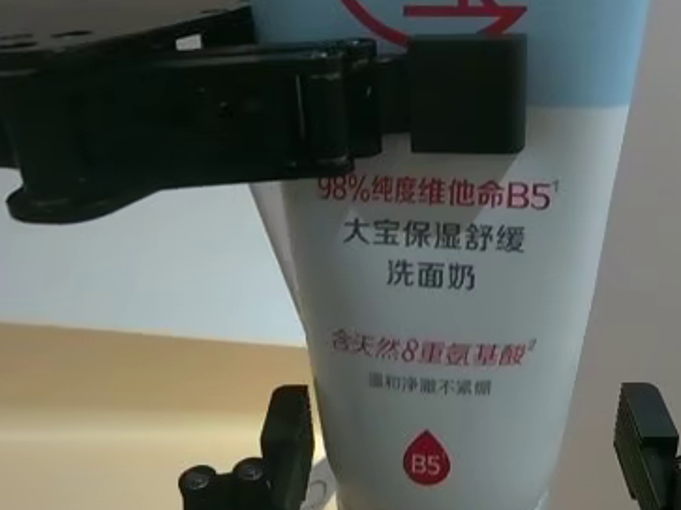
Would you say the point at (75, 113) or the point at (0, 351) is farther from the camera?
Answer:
The point at (0, 351).
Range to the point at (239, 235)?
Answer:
About 712 millimetres.
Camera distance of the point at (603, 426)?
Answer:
About 391 millimetres.
